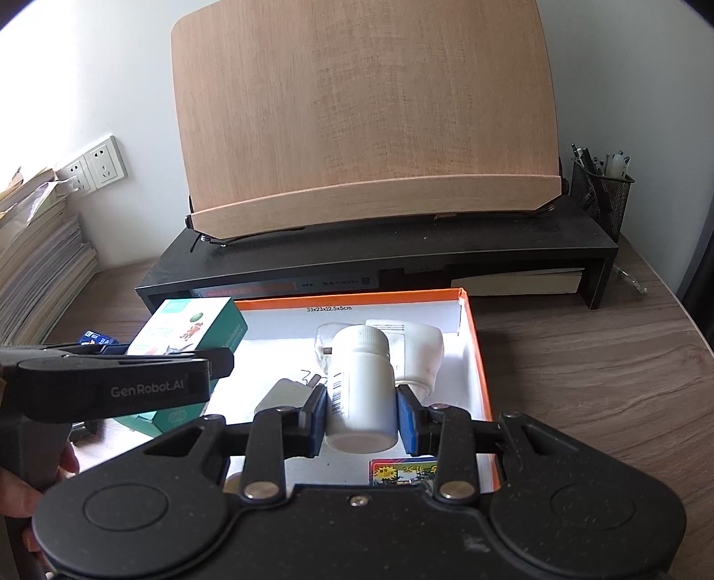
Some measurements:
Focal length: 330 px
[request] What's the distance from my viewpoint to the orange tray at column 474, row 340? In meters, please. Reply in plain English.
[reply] 0.218m from the camera.
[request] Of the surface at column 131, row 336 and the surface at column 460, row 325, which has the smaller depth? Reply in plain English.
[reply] The surface at column 460, row 325 is closer to the camera.
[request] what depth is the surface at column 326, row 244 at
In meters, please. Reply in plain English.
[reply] Around 0.299m.
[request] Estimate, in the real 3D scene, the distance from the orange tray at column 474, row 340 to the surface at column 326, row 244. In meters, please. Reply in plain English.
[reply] My estimate is 0.155m.
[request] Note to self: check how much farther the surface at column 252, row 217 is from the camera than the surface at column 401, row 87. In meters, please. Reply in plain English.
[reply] That's about 0.050m.
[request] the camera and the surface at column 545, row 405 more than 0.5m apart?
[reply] No
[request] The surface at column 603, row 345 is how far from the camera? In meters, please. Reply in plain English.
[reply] Its depth is about 0.246m.
